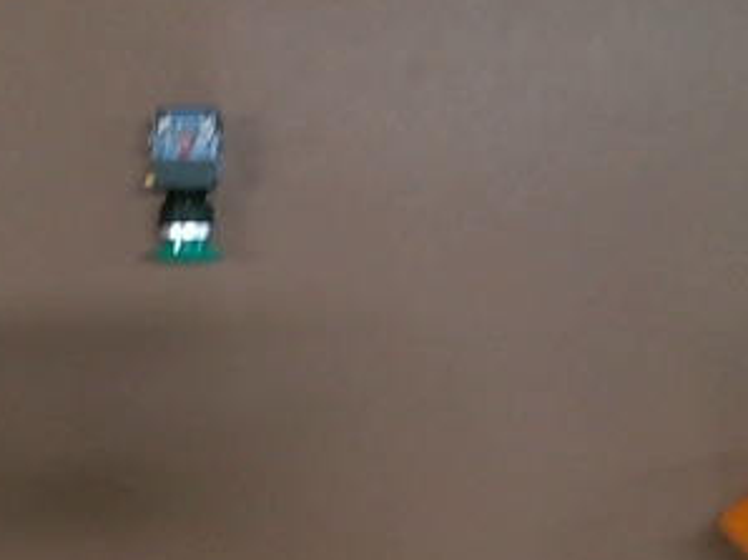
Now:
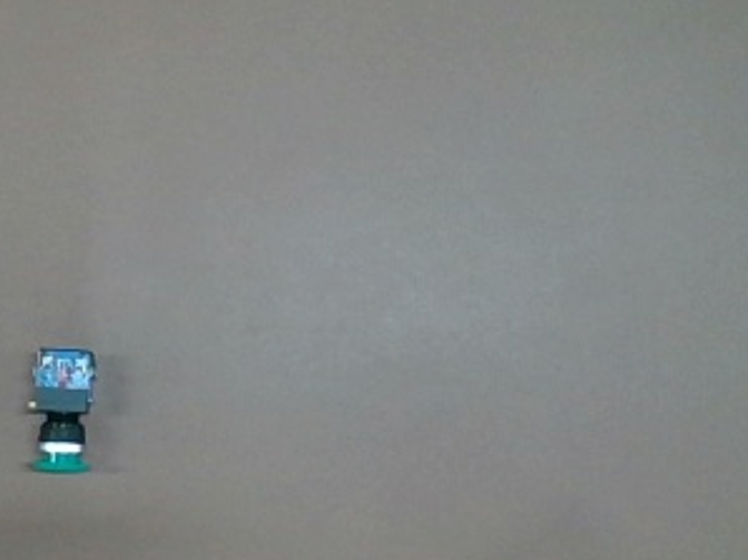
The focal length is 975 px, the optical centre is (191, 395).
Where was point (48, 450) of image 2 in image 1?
[171, 237]
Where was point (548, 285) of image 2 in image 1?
out of view
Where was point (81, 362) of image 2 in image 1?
[205, 126]
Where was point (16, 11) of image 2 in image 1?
out of view
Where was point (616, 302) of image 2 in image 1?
out of view
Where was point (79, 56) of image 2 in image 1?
out of view
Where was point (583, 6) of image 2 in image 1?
out of view
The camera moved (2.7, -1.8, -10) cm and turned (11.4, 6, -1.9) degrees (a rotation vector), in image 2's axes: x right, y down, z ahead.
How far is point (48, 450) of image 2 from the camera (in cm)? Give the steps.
Same point in image 1: (171, 237)
Lens distortion: small
Corrected for the turn = (171, 237) rotated by (-11.4, -6, 1.9) degrees = (71, 430)
Parallax in x = 71 - 48 = 23 px
Pixels from centre = 71 - 191 = -120 px
Depth = (focal length · move right - pixels from centre · move ahead) / parallax = (975 · 2.7 - (-120) · (-10)) / 23 = (2632.5 - 1200) / 23 = 1432.5 / 23 = 62.3 cm
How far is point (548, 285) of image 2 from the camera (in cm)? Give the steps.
Same point in image 1: out of view, so can't triangulate
Depth by eye ≈ 62.8 cm
